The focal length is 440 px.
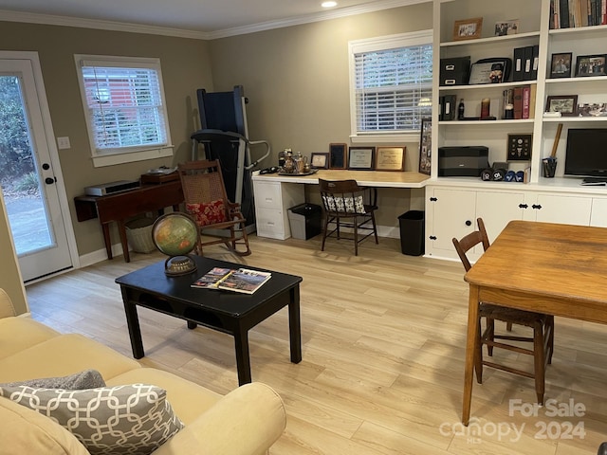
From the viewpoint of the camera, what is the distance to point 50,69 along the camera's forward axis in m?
4.22

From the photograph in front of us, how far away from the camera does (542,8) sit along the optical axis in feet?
11.1

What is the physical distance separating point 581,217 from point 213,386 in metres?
3.00

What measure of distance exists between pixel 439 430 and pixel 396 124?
3382 millimetres

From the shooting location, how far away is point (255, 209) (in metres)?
5.31

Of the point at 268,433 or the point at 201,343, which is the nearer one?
the point at 268,433

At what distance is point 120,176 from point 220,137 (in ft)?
3.91

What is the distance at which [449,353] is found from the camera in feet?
8.78

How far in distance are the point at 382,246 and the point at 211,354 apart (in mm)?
2406

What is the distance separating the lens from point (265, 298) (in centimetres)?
231

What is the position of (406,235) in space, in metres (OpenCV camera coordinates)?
(1.00, 0.08, 4.32)

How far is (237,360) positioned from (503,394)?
137cm

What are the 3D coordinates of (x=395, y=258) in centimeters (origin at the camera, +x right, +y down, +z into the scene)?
(90, 30, 431)

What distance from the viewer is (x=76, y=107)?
175 inches

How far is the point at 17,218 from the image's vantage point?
13.5 feet

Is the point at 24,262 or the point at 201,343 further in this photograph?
the point at 24,262

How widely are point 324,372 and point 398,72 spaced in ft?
10.7

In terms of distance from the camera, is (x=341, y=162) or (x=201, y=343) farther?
(x=341, y=162)

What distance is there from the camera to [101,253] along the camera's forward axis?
15.7 feet

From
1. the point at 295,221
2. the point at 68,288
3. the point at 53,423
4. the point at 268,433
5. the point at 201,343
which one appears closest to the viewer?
the point at 53,423

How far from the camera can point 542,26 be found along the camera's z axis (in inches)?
134

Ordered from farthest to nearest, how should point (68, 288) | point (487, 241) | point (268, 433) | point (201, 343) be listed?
point (68, 288), point (201, 343), point (487, 241), point (268, 433)

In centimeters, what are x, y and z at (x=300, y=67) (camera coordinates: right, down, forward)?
(-4, -185, 512)
